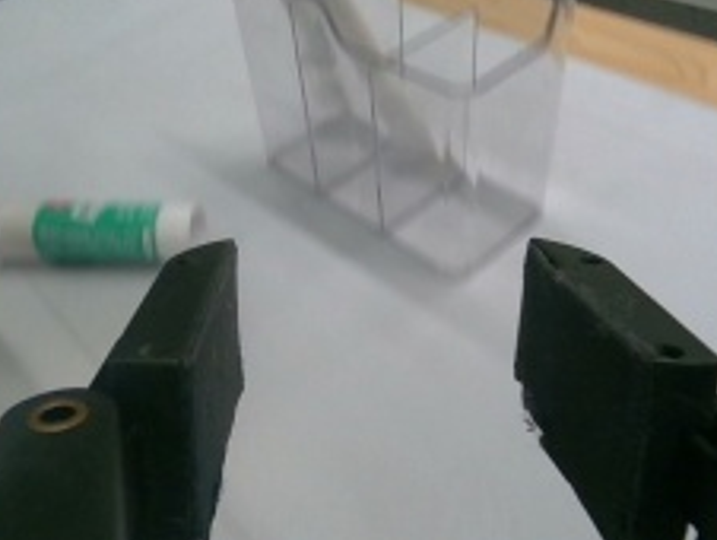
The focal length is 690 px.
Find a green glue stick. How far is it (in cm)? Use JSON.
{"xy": [65, 233], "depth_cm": 29.1}
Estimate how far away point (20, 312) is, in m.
0.290
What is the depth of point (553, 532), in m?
0.200
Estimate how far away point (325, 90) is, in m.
0.270
